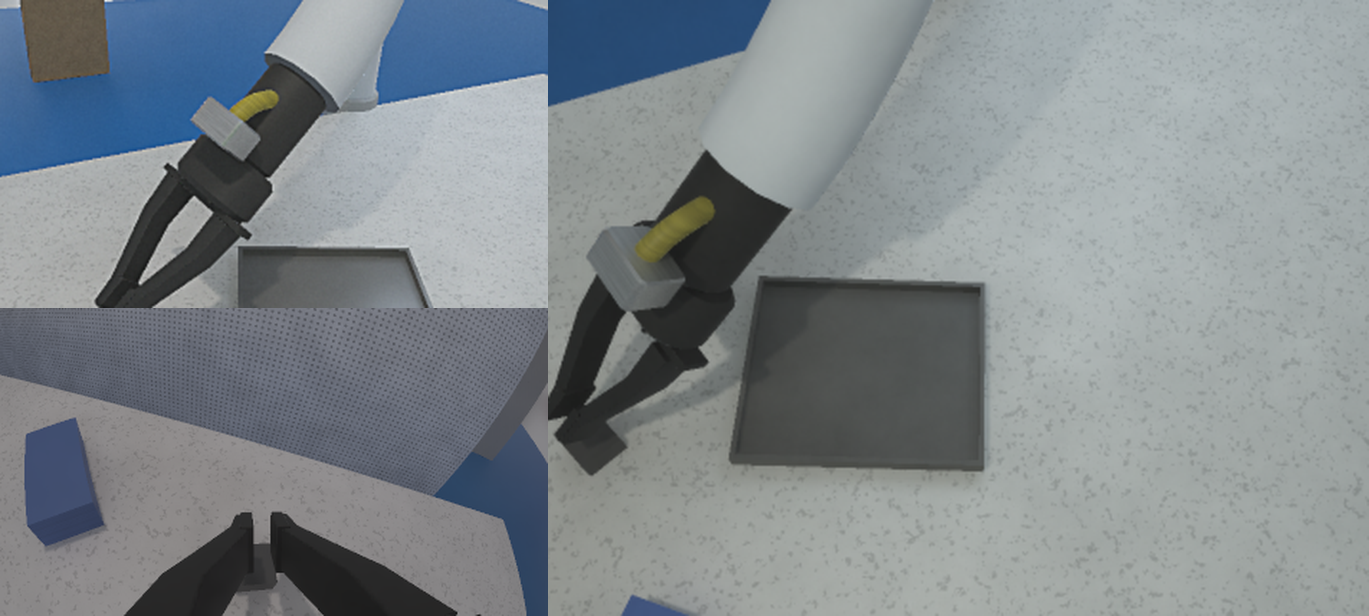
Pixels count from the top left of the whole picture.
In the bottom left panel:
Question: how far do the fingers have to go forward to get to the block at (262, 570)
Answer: 2.2 cm

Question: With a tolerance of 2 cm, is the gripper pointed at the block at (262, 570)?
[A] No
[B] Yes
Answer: A

